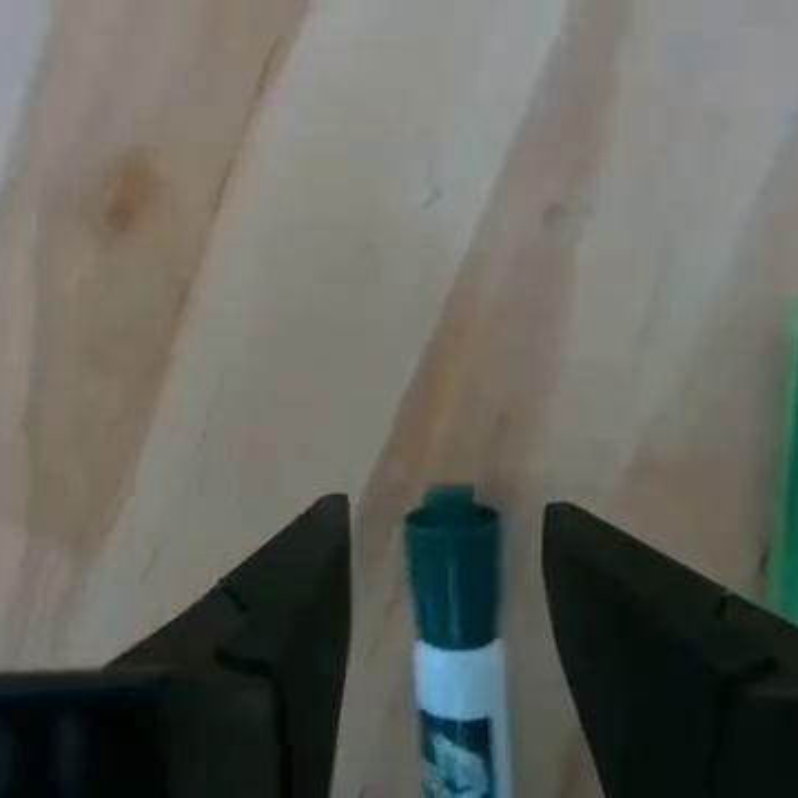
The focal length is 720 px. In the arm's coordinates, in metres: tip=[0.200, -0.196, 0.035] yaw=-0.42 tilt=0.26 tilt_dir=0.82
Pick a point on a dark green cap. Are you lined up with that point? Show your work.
Dark green cap: at (448, 643)
Going straight down, the gripper lands at: (440, 504)
Gap right in the image ≈ 0.000 m
Gap up in the image ≈ -0.023 m
Image right, in the arm's axes = (cos(yaw), sin(yaw)) = (cos(-0.42), sin(-0.42)) = (0.913, -0.408)
Image up, in the arm's axes = (-sin(yaw), cos(yaw)) = (0.408, 0.913)
Move = gap right × image right + gap up × image up = 0.000 × (0.913, -0.408) + (-0.023) × (0.408, 0.913) = (-0.009, -0.021) m
Target = tip + move = (0.200, -0.196) + (-0.009, -0.021) = (0.191, -0.217) m
Distance to move = √((-0.009)² + (-0.021)²) = 0.023 m
Lined up (within 0.02 m)? 0.023 ≥ 0.02, so no
